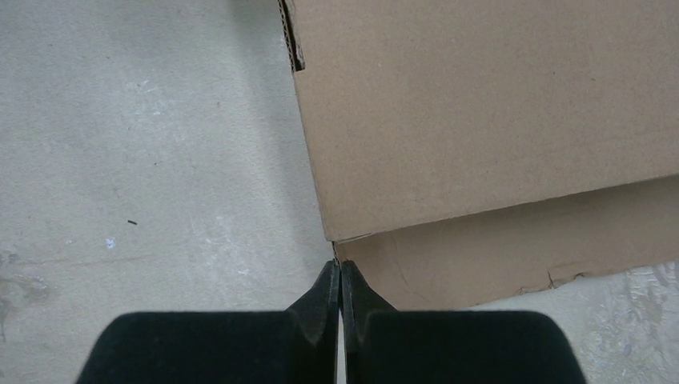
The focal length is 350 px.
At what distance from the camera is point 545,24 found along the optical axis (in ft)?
0.40

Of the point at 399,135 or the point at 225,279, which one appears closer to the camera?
the point at 399,135

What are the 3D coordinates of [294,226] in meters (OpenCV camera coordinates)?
(-0.028, 0.016, 0.185)

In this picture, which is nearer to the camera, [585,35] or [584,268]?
[585,35]

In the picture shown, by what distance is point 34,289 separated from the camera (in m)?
0.18

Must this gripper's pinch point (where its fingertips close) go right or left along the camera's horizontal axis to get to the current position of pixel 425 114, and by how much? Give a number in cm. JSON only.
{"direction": "right", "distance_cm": 2.9}

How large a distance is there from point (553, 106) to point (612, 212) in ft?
0.35

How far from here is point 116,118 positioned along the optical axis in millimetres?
176

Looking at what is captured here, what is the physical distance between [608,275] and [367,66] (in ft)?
0.60

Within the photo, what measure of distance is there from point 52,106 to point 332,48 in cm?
15.4

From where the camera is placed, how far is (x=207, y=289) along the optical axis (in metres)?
0.19

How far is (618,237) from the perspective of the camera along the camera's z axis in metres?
0.19

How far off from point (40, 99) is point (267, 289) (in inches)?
5.89

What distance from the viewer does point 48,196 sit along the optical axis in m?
0.18

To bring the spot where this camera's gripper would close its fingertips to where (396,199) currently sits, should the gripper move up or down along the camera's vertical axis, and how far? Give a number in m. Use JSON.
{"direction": "up", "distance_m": 0.025}

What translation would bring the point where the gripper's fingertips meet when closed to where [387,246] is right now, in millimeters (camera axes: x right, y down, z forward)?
(24, 0, 36)

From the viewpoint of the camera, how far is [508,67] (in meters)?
0.12

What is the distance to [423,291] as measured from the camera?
0.615 ft

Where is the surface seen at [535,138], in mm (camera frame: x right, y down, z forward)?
(67, -21, 123)

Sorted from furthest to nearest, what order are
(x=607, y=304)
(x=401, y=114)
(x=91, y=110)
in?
(x=607, y=304) → (x=91, y=110) → (x=401, y=114)

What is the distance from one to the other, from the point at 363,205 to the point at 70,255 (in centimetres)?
16.5

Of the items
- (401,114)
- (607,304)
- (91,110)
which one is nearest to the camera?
(401,114)

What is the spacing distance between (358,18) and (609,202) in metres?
0.17

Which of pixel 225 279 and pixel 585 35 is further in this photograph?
pixel 225 279

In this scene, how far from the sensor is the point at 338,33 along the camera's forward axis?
118 millimetres

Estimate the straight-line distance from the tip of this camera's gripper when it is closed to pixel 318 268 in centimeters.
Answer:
4.4

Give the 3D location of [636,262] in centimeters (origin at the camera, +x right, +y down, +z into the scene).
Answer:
(16.4, 3.7, 19.5)
